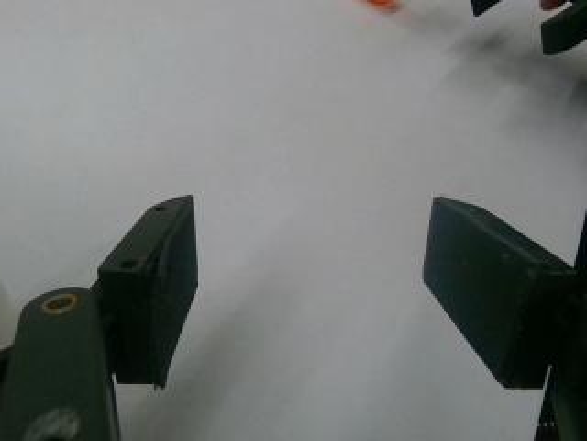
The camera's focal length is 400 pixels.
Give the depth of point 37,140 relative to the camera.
~17.2 cm.

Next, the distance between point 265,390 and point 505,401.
~9.2 cm.

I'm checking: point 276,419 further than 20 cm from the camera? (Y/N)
N.

